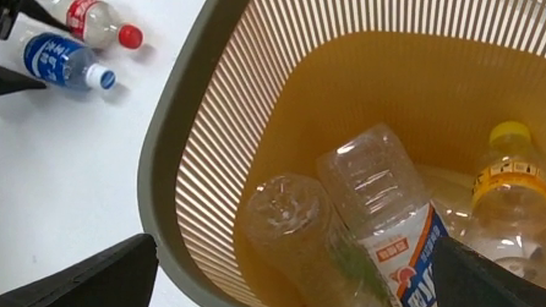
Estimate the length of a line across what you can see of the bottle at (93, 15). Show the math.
Actual size ≈ 5.8 cm
Endpoints: (76, 37), (104, 2)
Size in the image = sqrt((104 - 76)^2 + (37 - 2)^2) = 45 px
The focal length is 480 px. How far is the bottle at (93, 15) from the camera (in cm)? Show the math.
Depth = focal length * actual size / size in the image = 480 * 5.8 / 45 = 61.9 cm
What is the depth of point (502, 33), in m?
0.326
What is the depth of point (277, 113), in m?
0.351
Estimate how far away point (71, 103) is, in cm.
64.1
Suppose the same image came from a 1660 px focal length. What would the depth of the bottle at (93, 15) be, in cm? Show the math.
Depth = focal length * actual size / size in the image = 1660 * 5.8 / 45 = 214.0 cm
